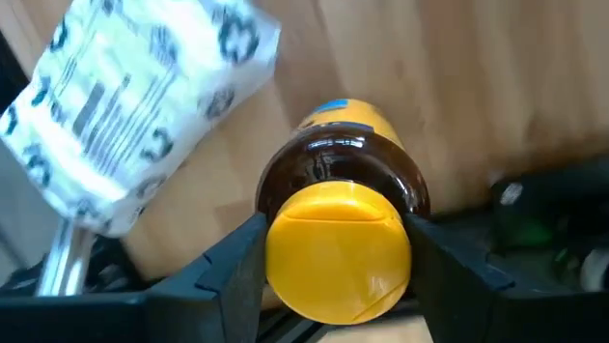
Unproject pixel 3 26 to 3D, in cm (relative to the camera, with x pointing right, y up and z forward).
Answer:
(-22.4, 10.7, 23.5)

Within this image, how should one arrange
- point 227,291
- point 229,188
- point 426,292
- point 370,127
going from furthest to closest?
point 229,188 → point 370,127 → point 426,292 → point 227,291

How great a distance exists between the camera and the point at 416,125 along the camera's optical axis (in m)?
0.210

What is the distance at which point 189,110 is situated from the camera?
0.178 m

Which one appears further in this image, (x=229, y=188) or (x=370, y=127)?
(x=229, y=188)

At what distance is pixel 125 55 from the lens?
0.585ft

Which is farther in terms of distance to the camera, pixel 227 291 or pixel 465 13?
pixel 465 13

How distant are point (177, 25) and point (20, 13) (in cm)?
15.7

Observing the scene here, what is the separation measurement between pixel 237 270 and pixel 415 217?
0.059 metres

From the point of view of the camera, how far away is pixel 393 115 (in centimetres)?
21.0

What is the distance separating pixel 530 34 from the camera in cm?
18.1

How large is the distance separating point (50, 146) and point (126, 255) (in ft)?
0.412

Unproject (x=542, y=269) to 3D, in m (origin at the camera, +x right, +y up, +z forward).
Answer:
(0.148, -0.060, 0.189)

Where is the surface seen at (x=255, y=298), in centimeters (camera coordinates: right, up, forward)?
(-1.3, -3.4, 8.5)

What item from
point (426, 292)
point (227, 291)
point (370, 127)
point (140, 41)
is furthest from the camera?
point (140, 41)

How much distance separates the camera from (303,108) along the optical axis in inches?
8.60

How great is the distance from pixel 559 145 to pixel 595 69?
1.88 inches

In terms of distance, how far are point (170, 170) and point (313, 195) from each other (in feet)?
0.486

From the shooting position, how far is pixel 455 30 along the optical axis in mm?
187

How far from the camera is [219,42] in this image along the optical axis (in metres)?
0.163

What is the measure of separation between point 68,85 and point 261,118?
121 millimetres

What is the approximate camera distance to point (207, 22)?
0.162 meters

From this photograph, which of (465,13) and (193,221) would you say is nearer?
(465,13)
